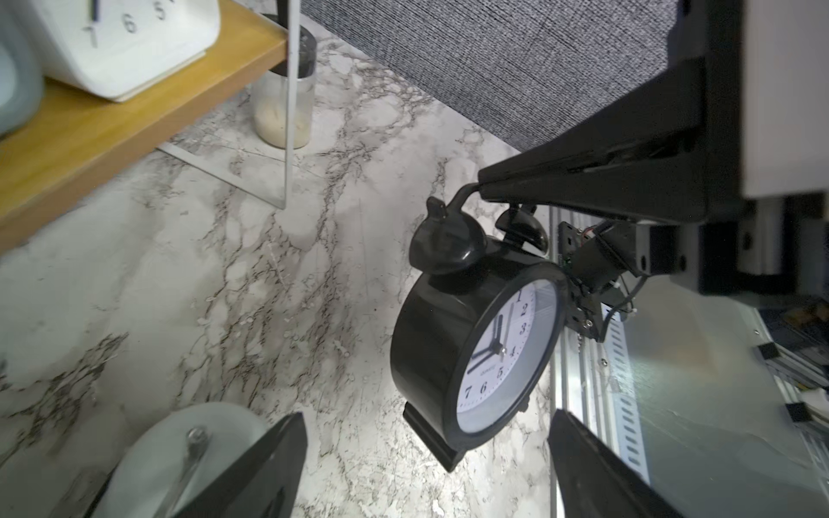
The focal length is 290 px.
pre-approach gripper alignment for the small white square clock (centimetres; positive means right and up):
(-11.8, 10.7)
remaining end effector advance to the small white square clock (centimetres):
6.9
